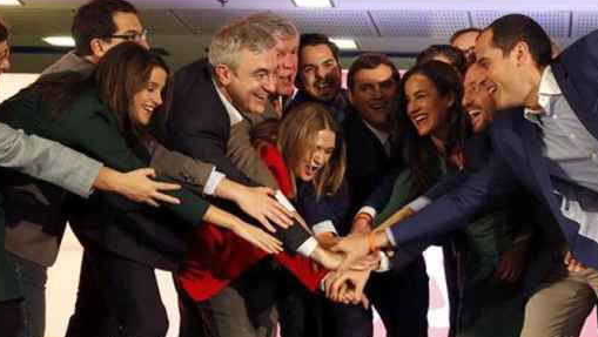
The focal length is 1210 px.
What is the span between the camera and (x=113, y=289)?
3411 millimetres

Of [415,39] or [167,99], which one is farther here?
[415,39]

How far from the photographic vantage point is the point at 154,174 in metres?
3.38

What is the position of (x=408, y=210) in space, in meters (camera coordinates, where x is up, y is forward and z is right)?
(-0.14, 4.00, 0.36)

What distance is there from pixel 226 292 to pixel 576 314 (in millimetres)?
1052

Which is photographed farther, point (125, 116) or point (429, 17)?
point (429, 17)

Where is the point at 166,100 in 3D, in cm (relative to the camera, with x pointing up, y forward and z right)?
(21, 371, -41)

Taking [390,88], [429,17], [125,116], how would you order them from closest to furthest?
[125,116], [390,88], [429,17]

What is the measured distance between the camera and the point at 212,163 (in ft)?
11.7

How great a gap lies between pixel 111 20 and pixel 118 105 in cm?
69

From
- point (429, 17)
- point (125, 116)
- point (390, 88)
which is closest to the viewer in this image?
point (125, 116)

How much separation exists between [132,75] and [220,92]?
33cm

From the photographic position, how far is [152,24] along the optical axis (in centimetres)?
848

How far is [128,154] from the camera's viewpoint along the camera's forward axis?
340cm

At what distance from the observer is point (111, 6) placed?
13.5ft

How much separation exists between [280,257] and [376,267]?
32cm

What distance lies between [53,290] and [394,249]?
2797mm

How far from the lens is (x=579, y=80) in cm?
321

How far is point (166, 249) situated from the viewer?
348 cm

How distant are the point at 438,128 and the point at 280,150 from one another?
58 centimetres

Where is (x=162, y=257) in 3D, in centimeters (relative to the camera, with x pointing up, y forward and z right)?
(-26, 347, -39)

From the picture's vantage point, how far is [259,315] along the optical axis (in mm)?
3688
